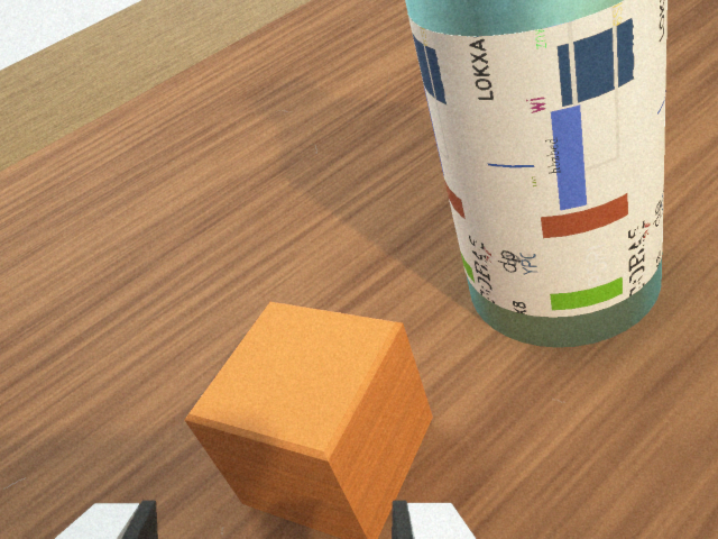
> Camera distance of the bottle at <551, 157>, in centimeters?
18.6 cm
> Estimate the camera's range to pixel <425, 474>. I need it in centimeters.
21.2 cm
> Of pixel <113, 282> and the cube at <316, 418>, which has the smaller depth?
the cube at <316, 418>
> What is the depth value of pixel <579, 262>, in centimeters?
21.0 cm
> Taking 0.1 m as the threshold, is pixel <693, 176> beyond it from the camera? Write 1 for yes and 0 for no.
1
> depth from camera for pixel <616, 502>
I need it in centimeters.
19.0 cm
